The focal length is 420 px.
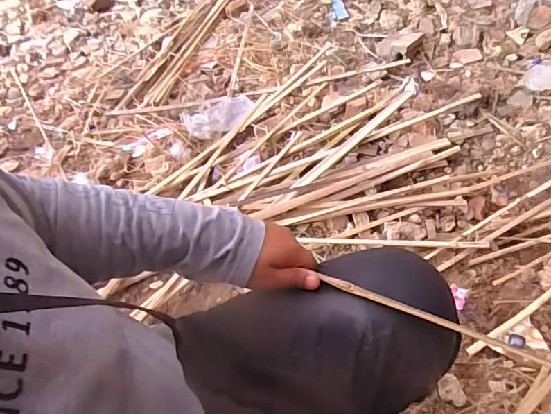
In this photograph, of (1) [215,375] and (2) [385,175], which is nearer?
(1) [215,375]

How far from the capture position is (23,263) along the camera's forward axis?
0.861 feet

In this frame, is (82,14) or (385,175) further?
(82,14)

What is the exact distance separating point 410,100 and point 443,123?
0.374 ft

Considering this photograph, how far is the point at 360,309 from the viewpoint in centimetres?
44.4

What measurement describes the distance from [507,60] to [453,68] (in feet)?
0.559

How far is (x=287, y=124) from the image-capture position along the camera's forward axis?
3.725 feet

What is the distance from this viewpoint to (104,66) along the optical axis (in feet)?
4.656

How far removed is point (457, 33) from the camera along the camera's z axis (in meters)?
1.386

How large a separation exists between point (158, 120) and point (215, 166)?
0.839ft

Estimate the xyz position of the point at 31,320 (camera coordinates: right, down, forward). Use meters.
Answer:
(-0.138, 0.064, 0.244)

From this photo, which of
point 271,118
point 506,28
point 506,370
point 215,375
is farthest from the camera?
point 506,28

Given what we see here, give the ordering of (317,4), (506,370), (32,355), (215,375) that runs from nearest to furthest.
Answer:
(32,355)
(215,375)
(506,370)
(317,4)

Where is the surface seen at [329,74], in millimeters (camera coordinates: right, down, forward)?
(163, -397, 1271)

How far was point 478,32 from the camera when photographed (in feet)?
4.571

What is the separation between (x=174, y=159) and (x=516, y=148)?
0.886m

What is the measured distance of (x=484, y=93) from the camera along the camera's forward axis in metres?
1.191

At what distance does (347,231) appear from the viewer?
0.953 meters

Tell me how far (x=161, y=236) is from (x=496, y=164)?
3.104 ft

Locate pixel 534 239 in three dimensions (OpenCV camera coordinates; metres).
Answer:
(0.570, 0.071, 0.906)

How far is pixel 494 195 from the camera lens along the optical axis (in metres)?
1.012

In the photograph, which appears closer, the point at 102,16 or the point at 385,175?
the point at 385,175

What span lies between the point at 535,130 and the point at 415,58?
43.1 cm
